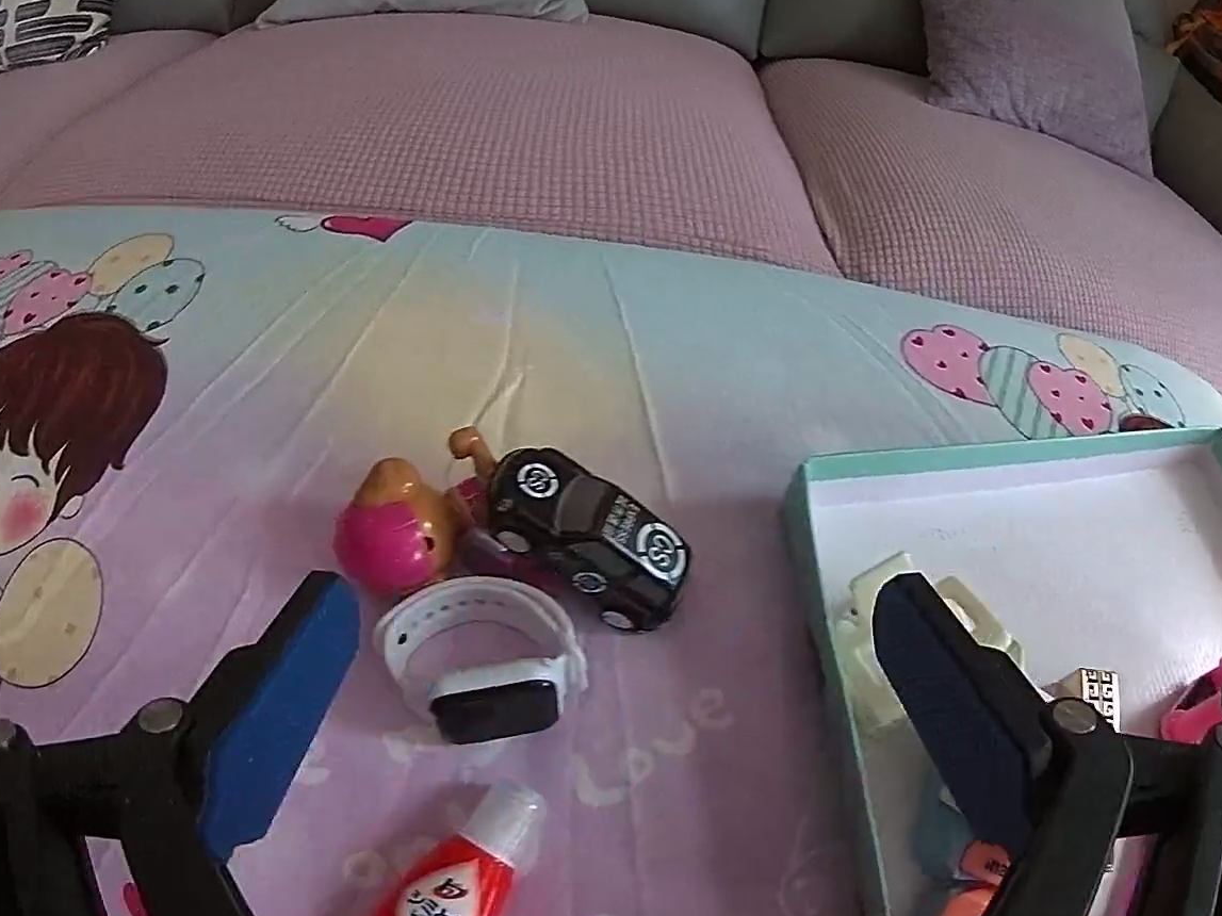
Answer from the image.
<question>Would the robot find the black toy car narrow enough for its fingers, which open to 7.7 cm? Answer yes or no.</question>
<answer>yes</answer>
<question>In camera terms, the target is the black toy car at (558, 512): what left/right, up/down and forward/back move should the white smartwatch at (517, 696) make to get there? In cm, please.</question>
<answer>1.0 cm to the right, then 4.7 cm up, then 2.7 cm forward</answer>
